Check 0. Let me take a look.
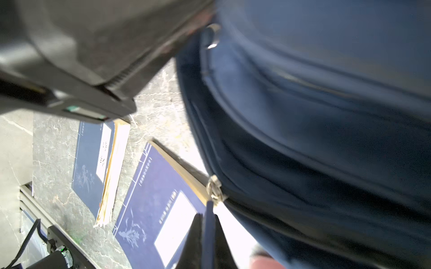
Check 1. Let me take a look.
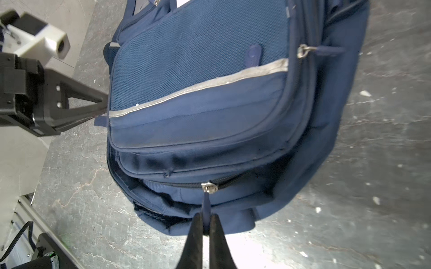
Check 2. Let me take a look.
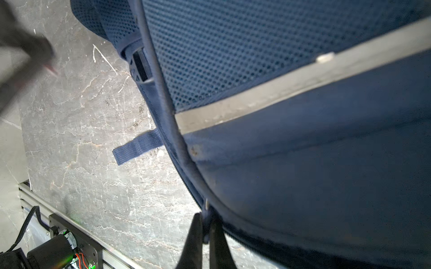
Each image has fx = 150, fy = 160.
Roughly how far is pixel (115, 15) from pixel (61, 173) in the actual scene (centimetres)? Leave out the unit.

36.1

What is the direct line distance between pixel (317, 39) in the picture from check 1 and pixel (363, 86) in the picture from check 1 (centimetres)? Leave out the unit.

11.9

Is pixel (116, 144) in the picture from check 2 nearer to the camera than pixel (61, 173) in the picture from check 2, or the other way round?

pixel (116, 144) in the picture from check 2

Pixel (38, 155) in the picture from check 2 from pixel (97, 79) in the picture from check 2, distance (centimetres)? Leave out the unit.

31.7

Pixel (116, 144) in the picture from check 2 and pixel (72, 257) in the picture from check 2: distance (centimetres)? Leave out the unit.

28.1

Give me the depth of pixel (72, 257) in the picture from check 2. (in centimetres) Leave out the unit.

32.0

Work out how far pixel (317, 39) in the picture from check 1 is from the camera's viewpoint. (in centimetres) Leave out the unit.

10.5

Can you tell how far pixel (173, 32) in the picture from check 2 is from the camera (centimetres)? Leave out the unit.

7.7

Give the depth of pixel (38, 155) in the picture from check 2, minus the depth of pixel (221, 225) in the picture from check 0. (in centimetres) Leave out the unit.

30.3

